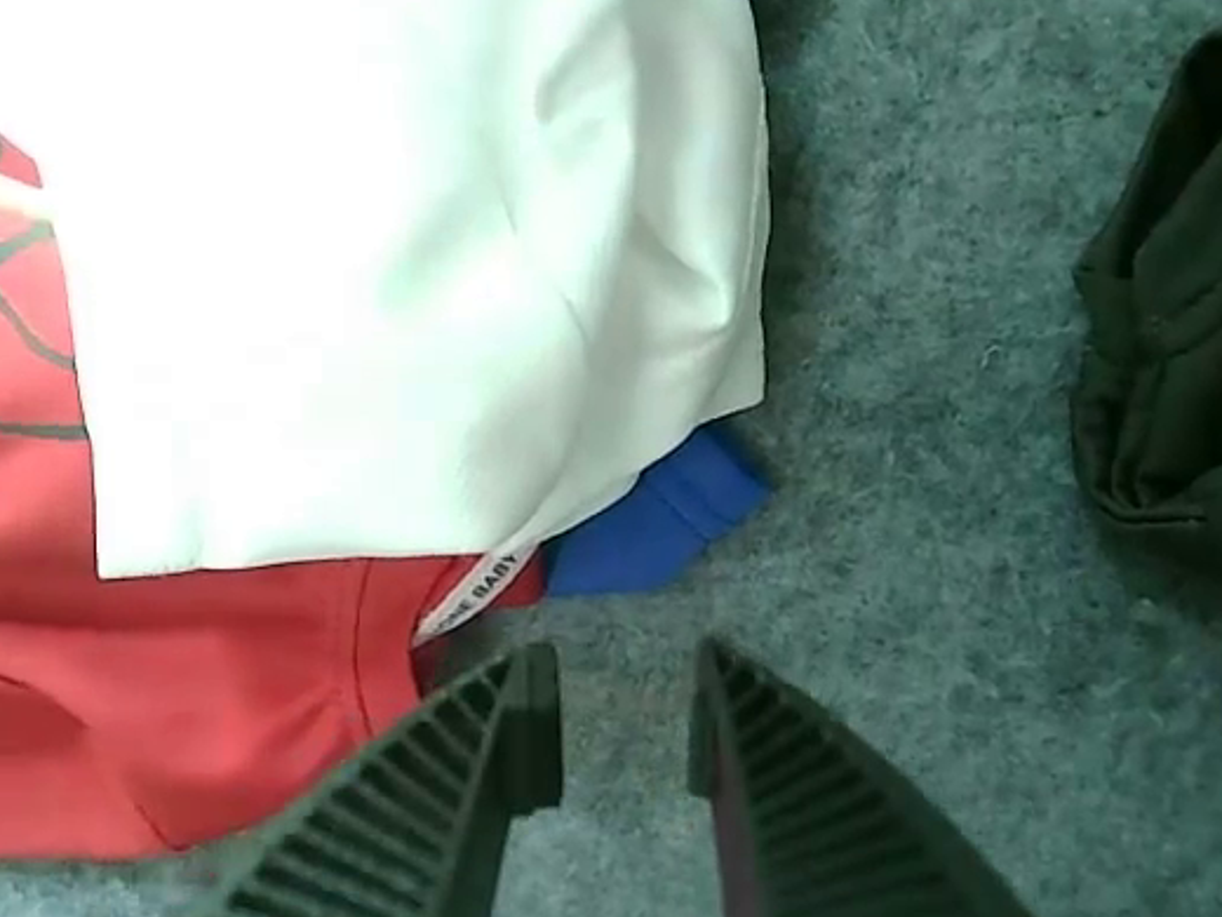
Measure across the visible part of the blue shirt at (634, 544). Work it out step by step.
True size: about 5.2 cm
Edge pixels: (567, 596), (751, 454)
Apparent size = sqrt((751 - 567)^2 + (596 - 454)^2) = 232 px
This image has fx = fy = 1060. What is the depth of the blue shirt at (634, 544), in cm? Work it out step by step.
Depth = focal length * true size / apparent size = 1060 * 5.2 / 232 = 23.8 cm
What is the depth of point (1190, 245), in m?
0.201
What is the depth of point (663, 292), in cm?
19.0
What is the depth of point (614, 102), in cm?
17.6
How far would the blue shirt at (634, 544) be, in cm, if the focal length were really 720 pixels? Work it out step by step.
Depth = focal length * true size / apparent size = 720 * 5.2 / 232 = 16.1 cm
